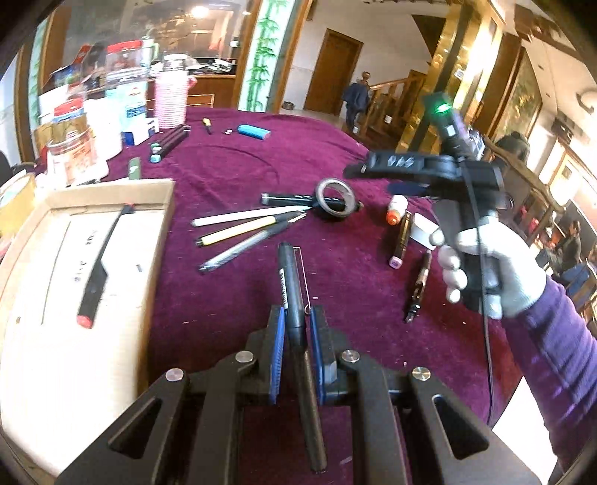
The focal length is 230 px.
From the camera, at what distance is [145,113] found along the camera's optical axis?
0.36m

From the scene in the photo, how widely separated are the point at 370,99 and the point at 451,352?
345.7 centimetres

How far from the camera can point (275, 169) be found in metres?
0.37

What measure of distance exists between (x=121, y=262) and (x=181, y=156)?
266 mm

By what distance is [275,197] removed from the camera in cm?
28.2

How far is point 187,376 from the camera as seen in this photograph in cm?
6.4

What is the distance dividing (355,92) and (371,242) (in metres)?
3.16

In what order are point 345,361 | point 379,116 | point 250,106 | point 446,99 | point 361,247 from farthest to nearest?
point 379,116 → point 250,106 → point 361,247 → point 446,99 → point 345,361

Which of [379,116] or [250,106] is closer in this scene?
[250,106]

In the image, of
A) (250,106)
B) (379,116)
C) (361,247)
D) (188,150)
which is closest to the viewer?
(361,247)

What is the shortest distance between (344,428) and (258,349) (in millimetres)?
112

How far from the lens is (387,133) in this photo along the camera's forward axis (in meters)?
2.85

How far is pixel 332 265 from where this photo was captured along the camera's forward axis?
240 mm

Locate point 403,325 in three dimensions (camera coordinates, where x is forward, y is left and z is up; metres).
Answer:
(0.204, -0.107, -0.075)

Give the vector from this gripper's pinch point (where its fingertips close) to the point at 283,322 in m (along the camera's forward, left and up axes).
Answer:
(-0.025, 0.007, 0.001)

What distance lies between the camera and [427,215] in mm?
389

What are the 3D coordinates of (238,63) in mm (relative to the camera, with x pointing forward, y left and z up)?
(867, 304, 976)

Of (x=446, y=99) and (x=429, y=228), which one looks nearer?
(x=446, y=99)

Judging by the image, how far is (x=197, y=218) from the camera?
23.9 cm

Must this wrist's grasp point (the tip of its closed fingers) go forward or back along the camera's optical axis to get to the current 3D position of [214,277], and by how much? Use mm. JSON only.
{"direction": "forward", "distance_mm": 63}

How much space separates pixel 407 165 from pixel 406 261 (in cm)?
14.8

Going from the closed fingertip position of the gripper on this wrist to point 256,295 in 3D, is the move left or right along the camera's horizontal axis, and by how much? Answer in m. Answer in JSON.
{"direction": "left", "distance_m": 0.035}

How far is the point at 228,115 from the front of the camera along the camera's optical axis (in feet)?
1.81

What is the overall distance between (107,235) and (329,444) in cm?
24.2

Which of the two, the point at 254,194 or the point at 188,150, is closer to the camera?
the point at 254,194

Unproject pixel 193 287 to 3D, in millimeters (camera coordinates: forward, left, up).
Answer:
(181, 89, -31)

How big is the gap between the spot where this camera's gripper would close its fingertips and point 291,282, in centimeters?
1.7
